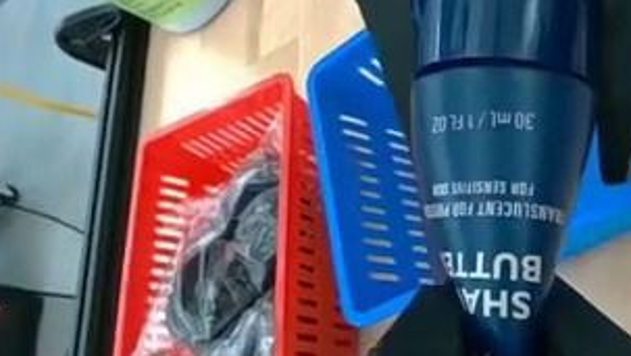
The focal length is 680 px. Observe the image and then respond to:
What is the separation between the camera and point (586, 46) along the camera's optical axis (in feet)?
0.30

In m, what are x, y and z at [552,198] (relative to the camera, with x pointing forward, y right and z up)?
(0.088, 0.032, -0.003)

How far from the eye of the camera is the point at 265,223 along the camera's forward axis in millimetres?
295

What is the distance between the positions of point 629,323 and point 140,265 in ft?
0.77

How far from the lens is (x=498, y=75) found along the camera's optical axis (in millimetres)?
88

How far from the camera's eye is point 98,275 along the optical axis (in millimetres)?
458

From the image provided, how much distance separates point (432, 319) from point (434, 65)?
1.40 inches

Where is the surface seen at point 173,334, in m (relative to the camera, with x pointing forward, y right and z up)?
(0.310, -0.060, -0.069)

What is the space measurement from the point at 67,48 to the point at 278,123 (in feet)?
1.02

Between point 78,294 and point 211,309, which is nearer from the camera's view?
point 211,309

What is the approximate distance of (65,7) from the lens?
3.07 m

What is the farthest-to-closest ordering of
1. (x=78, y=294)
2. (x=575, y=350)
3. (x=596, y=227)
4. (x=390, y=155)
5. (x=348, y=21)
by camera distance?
(x=78, y=294)
(x=348, y=21)
(x=390, y=155)
(x=596, y=227)
(x=575, y=350)

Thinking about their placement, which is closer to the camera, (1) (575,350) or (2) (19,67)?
(1) (575,350)

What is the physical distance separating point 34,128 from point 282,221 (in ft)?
9.34

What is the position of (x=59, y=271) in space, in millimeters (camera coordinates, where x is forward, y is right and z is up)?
(2480, -858, -321)

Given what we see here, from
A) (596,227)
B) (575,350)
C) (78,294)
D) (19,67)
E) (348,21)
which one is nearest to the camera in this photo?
(575,350)

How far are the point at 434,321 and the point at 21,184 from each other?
2.99 meters

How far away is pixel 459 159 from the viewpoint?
0.09 metres

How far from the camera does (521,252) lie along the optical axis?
0.09 meters

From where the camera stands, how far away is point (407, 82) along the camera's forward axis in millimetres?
111

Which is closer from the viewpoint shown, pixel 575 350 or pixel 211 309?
pixel 575 350

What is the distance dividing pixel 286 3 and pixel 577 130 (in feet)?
1.14

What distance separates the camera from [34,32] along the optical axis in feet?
10.59
